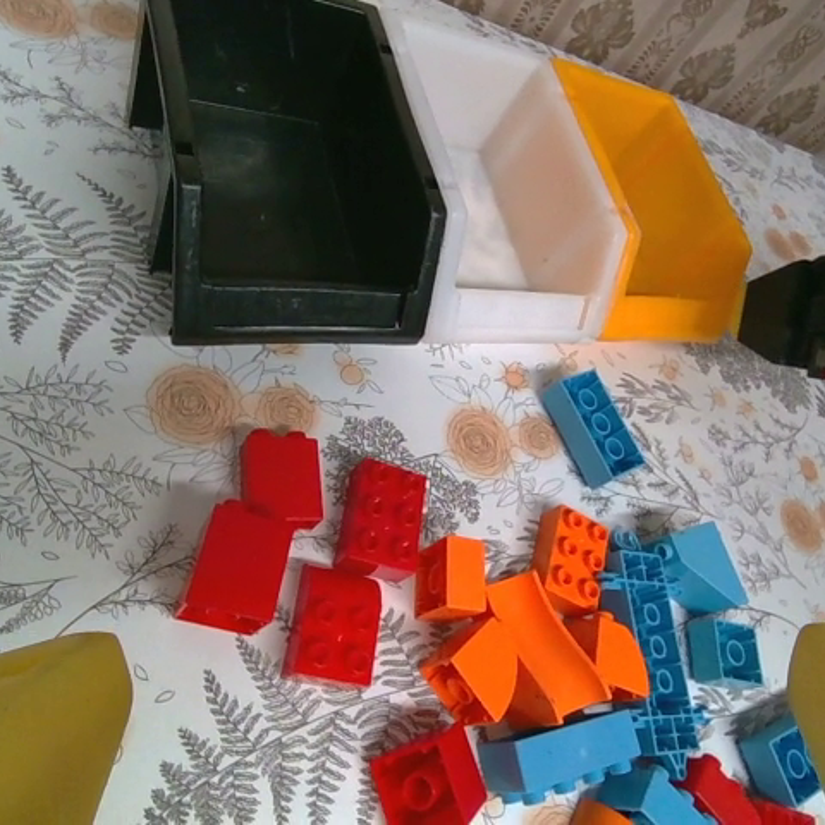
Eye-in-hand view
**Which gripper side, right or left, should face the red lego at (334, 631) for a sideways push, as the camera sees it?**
left

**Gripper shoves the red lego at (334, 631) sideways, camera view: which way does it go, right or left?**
left

